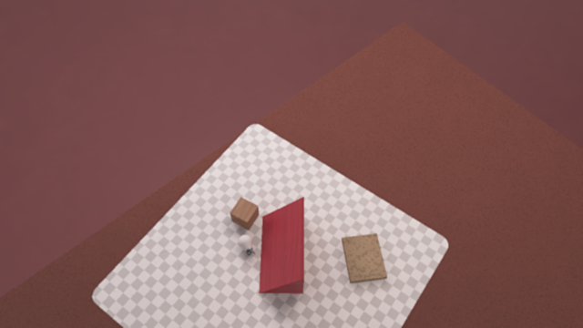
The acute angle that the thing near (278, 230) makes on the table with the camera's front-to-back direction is 1 deg.
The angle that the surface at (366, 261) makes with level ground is 0 deg.
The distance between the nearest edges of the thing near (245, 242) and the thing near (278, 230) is 1 cm.
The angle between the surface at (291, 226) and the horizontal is 48 deg.
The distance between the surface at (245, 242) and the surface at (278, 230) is 5 cm.
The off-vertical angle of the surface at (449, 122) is 90 deg.
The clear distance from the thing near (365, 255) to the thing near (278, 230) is 6 cm.
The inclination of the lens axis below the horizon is 59 deg.
